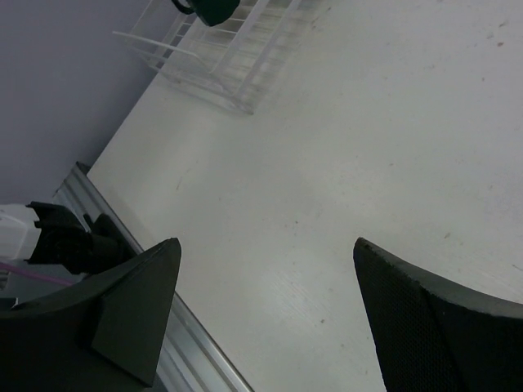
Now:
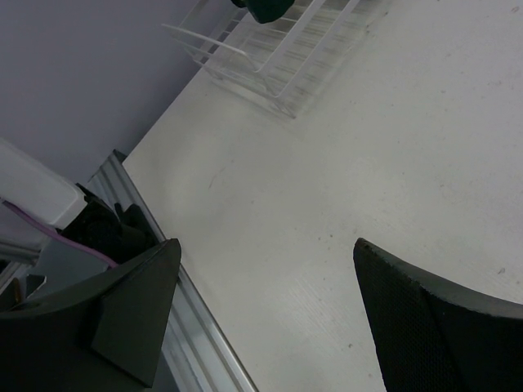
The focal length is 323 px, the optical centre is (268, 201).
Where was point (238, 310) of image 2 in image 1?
[216, 304]
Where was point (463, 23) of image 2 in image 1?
[398, 14]
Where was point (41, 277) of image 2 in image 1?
[12, 299]
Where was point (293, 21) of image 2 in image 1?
[242, 21]
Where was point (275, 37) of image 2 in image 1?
[227, 37]
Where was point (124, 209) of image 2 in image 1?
[93, 220]
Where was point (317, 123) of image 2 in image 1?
[274, 117]
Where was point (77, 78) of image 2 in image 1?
[29, 92]
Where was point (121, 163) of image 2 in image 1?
[85, 175]
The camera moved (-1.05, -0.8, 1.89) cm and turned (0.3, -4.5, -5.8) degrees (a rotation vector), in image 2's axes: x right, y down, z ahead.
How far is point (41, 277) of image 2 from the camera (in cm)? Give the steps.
Match in image 1: (12, 299)
Lens distortion: small
With the camera's turn undone = (12, 299) rotated by (-0.3, 4.5, 5.8) degrees = (43, 272)
Parallax in y = 272 - 277 = -5 px, too small to triangulate
Estimated depth ≈ 67.7 cm
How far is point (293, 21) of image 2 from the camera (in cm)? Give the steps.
Match in image 1: (242, 21)
Lens distortion: small
With the camera's turn undone = (242, 21) rotated by (-0.3, 4.5, 5.8) degrees = (286, 23)
Parallax in x = 286 - 293 = -7 px, too small to triangulate
Estimated depth ≈ 58.0 cm
